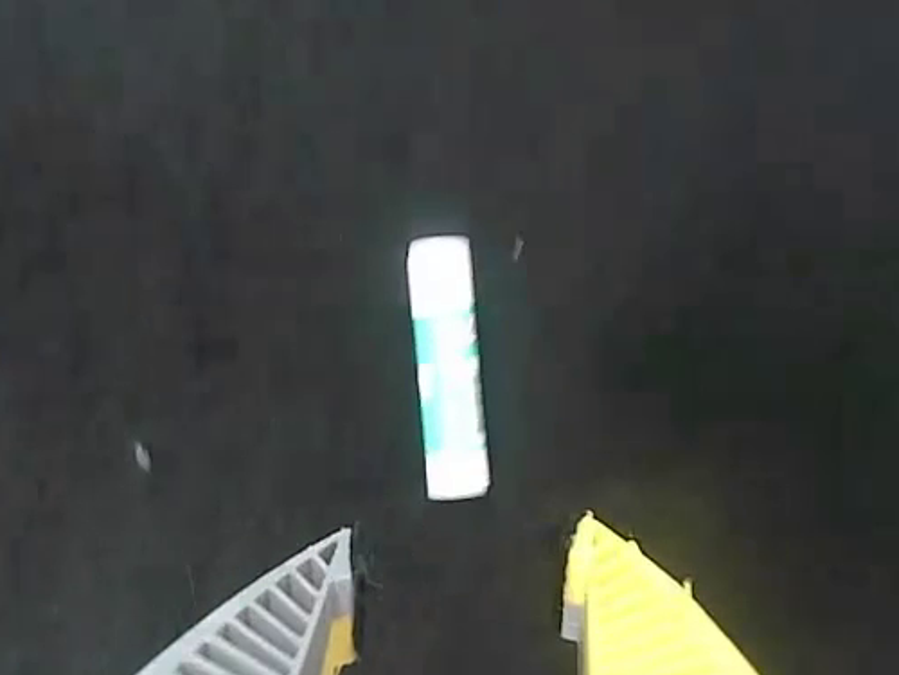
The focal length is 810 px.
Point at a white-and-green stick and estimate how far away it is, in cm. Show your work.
Pixel: (446, 368)
Edge pixels: (436, 235), (458, 499)
Apparent size = sqrt((458 - 436)**2 + (499 - 235)**2) = 265 px
Physical size ~ 8.6 cm
Distance = focal length * physical size / apparent size = 810 * 8.6 / 265 = 26.3 cm
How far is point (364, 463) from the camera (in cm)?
26.5
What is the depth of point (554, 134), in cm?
26.5
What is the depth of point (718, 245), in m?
0.271
